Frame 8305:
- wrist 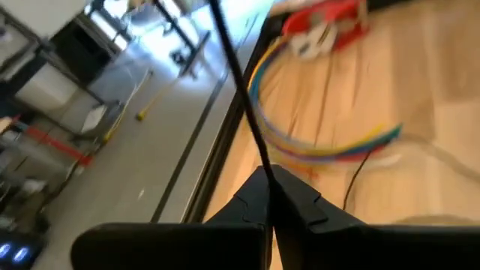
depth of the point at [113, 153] 243 cm
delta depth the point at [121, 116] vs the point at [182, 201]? 131 cm
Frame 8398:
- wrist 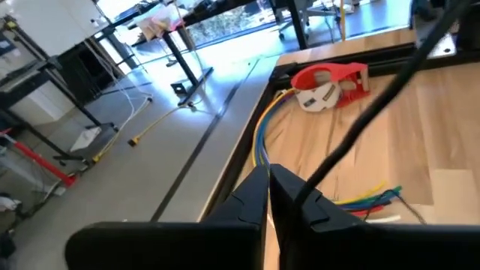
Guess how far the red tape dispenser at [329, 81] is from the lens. 47 cm
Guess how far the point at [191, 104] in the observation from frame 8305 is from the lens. 225 cm
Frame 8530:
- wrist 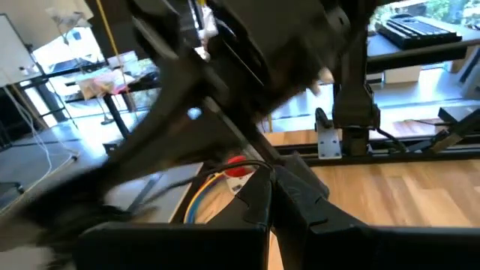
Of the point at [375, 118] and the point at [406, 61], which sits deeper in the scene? The point at [406, 61]
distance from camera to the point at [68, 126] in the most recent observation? 401 cm
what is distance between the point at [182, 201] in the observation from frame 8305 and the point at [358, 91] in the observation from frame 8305 143 cm
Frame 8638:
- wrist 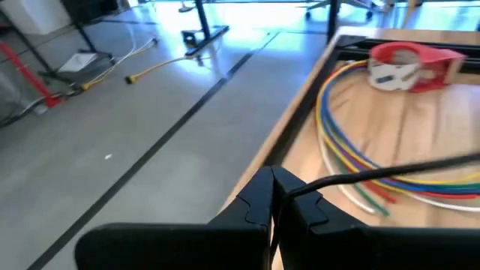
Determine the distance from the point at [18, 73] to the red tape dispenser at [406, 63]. 329 cm
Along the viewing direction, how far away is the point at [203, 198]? 133 cm
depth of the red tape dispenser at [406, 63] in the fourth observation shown 44 cm
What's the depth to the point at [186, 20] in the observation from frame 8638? 343 cm
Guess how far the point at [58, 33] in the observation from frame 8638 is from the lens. 365 cm
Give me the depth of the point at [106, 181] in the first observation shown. 217 cm
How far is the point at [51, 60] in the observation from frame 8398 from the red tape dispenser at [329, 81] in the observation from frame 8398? 286 cm
